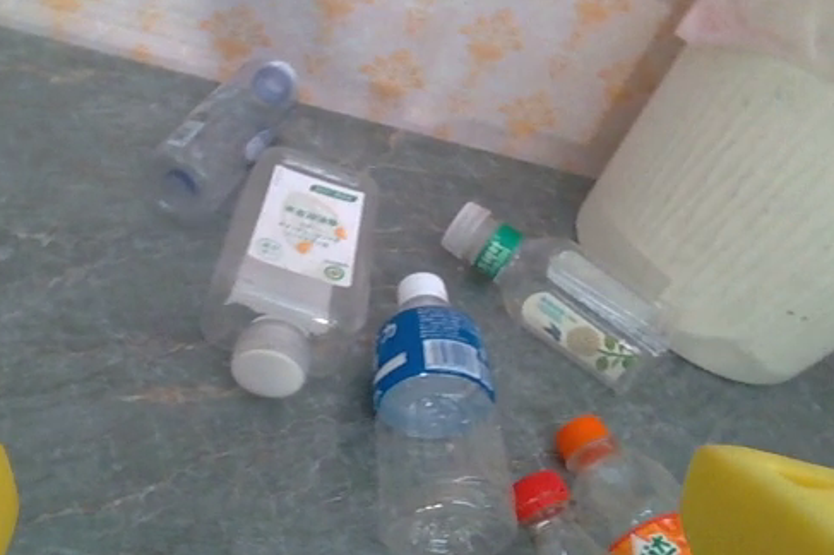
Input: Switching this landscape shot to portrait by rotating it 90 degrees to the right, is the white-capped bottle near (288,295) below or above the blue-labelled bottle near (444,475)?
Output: above
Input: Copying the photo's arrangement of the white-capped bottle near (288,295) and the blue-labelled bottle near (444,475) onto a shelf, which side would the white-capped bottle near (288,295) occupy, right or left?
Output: left
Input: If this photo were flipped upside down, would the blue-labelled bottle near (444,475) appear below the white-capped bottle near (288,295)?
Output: no
